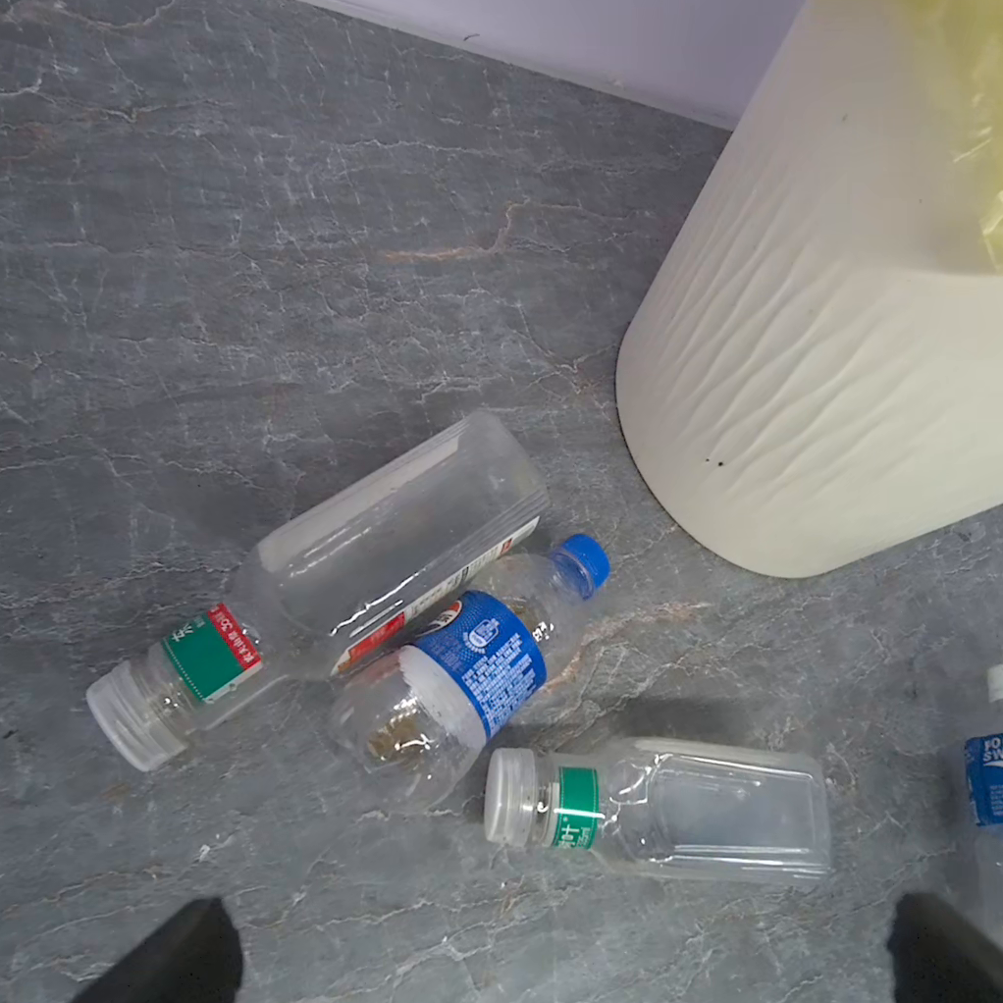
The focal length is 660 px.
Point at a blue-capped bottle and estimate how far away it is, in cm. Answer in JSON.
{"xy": [416, 716], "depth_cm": 27.2}
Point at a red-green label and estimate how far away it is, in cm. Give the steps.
Location: (214, 656)
Edge pixels: (189, 620), (234, 684)
Size in pixels = sqrt((234 - 189)^2 + (684 - 620)^2) = 78 px
Physical size ≈ 3.1 cm
Distance = focal length * physical size / size in pixels = 660 * 3.1 / 78 = 26.2 cm
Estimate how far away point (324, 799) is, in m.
0.308
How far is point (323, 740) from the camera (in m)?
0.317
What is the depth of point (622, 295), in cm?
47.3
